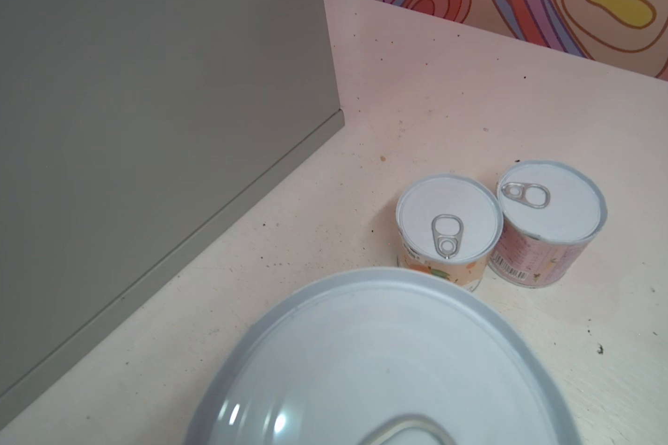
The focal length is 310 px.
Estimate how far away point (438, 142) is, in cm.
35.9
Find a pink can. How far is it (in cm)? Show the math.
Position in the image: (550, 199)
Endpoints: (544, 285), (555, 162)
Size in the image = sqrt((555 - 544)^2 + (285 - 162)^2) = 123 px
Real size: about 9.1 cm
Depth = focal length * real size / size in the image = 310 * 9.1 / 123 = 22.9 cm
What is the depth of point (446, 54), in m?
0.464
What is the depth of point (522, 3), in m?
0.500
